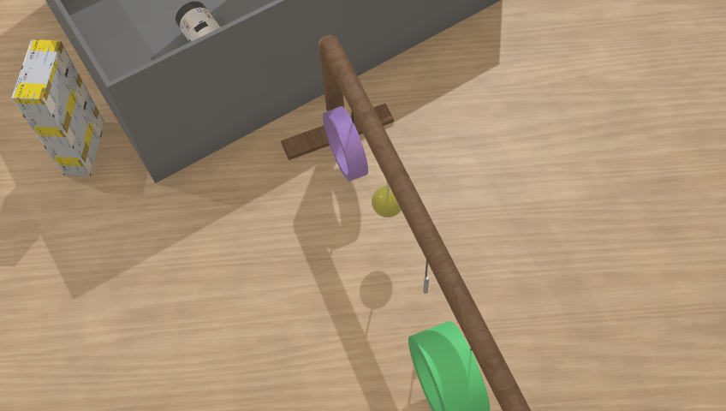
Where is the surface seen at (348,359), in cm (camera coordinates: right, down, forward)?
(-1.8, 18.9, 101.2)

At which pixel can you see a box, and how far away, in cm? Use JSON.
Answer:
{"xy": [58, 107], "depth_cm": 103.7}

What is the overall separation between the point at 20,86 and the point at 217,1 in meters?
0.39

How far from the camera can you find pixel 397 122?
117.8 centimetres

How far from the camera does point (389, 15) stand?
115.0 centimetres

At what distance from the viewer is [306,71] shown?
3.742 feet

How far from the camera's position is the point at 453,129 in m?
1.17

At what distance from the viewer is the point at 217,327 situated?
103.7cm

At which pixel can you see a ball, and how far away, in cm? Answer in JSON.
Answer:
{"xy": [385, 203], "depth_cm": 98.6}

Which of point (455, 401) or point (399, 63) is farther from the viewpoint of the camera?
point (399, 63)

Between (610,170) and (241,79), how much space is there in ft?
1.69

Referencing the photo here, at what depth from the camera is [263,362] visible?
3.324ft

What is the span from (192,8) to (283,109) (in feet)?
0.70

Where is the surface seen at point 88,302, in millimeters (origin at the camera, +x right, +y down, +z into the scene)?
(-353, 125, 1059)

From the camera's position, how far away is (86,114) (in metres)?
1.13

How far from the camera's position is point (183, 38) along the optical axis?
126.2 cm

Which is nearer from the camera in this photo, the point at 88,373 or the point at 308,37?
the point at 88,373

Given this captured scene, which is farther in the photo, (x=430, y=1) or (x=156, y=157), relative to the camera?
(x=430, y=1)

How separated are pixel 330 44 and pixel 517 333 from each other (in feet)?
1.39
